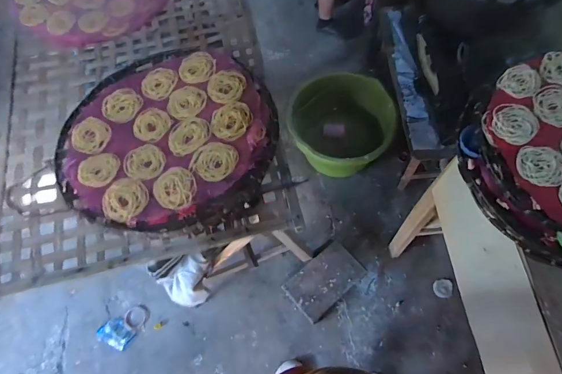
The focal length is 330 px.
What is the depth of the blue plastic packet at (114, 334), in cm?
138.9
